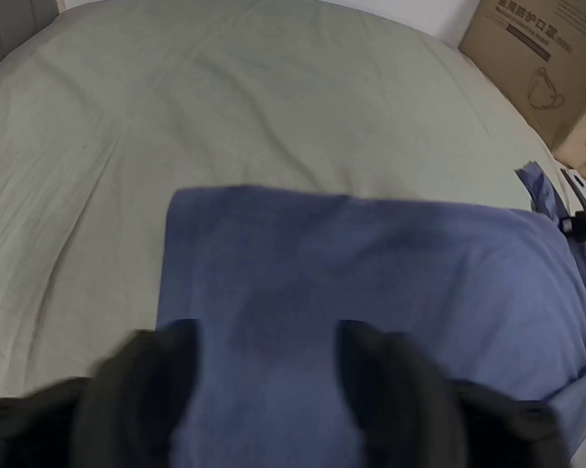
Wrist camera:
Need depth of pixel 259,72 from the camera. 0.27 m
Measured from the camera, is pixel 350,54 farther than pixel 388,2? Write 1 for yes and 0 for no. 0
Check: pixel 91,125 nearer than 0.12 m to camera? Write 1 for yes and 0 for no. 0
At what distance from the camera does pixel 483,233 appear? 0.21 m
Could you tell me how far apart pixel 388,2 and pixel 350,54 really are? 0.59 m
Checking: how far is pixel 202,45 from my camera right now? 0.29 m
